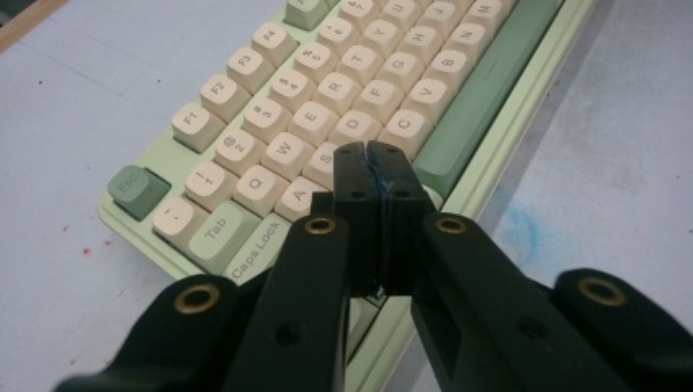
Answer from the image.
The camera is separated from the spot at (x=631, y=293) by 2.4 inches.
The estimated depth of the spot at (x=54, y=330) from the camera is 6.4 inches.
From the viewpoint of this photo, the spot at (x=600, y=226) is 5.5 inches away.
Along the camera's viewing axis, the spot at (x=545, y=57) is 6.2 inches out.
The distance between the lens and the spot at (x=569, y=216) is 5.6 inches.
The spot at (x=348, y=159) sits 4.0 inches from the camera.
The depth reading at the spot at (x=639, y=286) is 5.0 inches.
